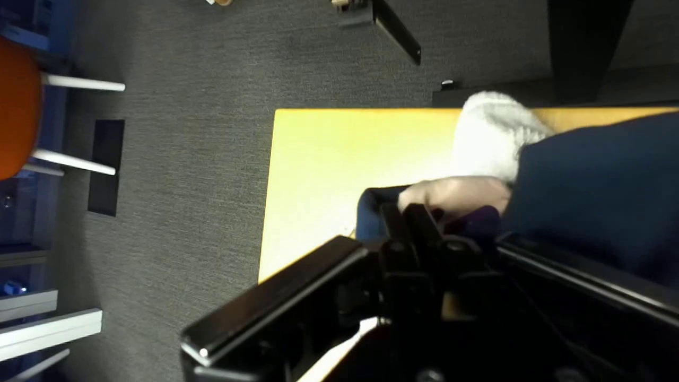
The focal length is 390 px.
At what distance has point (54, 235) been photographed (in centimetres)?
207.2

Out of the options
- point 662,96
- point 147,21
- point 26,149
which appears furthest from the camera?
point 147,21

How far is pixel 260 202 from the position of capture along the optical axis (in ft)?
4.554

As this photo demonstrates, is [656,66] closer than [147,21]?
Yes

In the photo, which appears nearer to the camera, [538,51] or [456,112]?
[456,112]

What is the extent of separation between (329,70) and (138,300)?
129.4 centimetres

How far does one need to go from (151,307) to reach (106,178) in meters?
0.669

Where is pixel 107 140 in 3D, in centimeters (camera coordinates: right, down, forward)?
(-110.9, -24.5, 185.7)

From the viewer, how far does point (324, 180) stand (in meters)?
0.355

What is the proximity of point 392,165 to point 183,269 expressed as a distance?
1457 millimetres

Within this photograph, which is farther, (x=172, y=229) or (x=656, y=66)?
(x=172, y=229)

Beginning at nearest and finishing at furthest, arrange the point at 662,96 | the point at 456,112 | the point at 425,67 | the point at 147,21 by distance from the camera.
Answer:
the point at 456,112, the point at 662,96, the point at 425,67, the point at 147,21

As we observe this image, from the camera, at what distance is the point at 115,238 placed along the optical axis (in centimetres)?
181.0

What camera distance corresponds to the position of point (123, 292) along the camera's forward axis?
176.3cm

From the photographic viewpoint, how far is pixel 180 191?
160.1 centimetres

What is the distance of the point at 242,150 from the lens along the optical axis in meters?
1.441

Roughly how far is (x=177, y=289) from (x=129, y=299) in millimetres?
337

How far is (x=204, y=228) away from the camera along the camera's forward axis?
1522mm

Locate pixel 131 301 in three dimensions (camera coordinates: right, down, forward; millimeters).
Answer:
(-930, 490, 1734)

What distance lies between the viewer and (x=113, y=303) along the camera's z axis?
1802 millimetres

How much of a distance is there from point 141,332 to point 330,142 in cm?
171.9

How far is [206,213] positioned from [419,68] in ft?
3.145

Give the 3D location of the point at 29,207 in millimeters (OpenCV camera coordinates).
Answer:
(-1693, 84, 2120)
